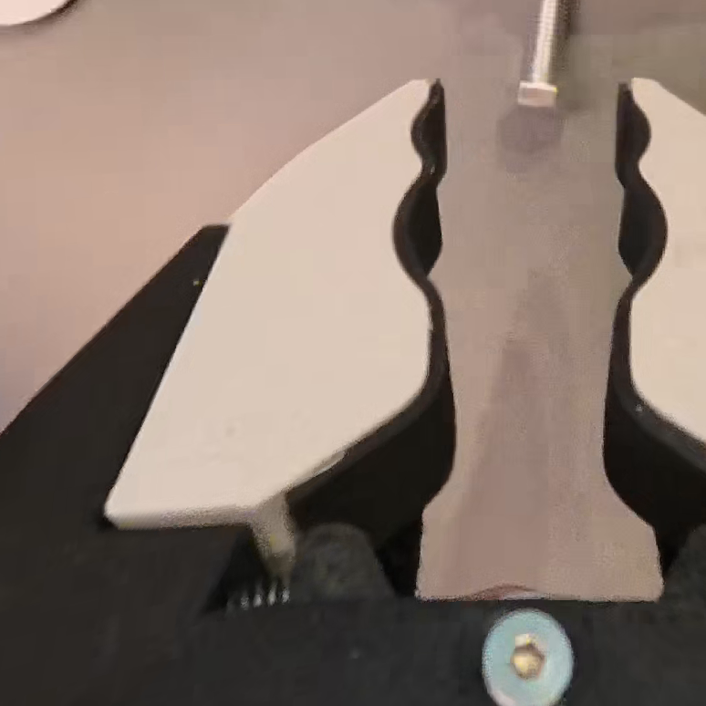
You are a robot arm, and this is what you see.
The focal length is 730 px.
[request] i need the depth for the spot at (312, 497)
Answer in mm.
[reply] roughly 72 mm
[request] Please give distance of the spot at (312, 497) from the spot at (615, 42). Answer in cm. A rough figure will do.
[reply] roughly 16 cm
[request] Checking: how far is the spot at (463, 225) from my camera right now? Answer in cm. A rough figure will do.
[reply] roughly 21 cm
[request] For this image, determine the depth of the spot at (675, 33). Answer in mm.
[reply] roughly 172 mm
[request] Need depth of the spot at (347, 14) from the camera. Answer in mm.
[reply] roughly 200 mm
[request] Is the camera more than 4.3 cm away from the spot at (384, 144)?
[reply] yes
